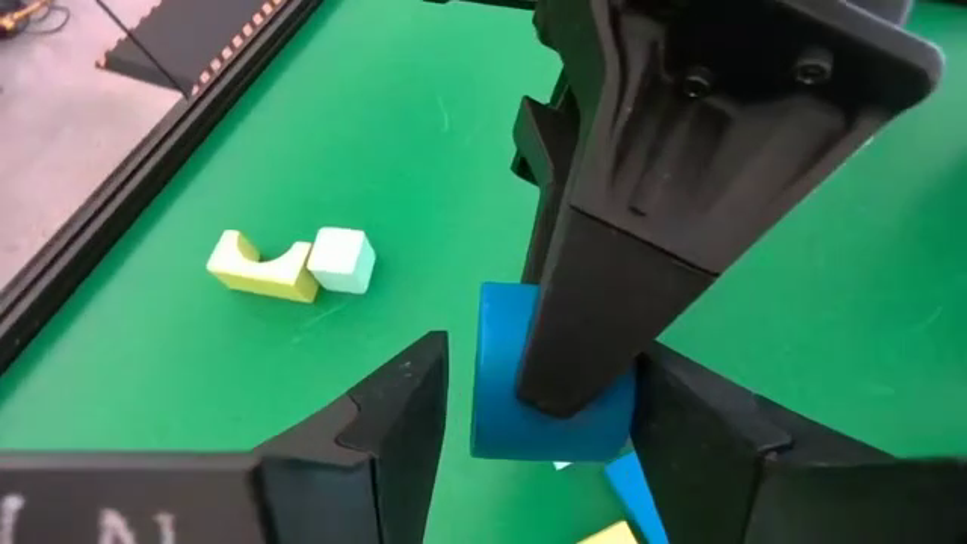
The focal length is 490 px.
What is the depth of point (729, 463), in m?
0.065
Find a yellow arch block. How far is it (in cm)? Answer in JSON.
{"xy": [260, 265], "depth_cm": 29.1}
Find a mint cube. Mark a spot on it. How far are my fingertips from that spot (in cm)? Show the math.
Where the fingertips would meet: at (533, 362), depth ≈ 11.0 cm
Mint cube: at (343, 259), depth ≈ 29.0 cm
Ahead = object depth − fingertip depth = 29.0 − 11.0 = 18.0 cm
Right of the fingertips ≈ -9.5 cm
Down from the fingertips ≈ -3.0 cm
Distance = √(ahead² + right² + down²) = √(18.0² + (-9.5)² + (-3.0)²) = 20.6 cm
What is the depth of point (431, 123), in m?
0.375
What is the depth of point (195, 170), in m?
0.372
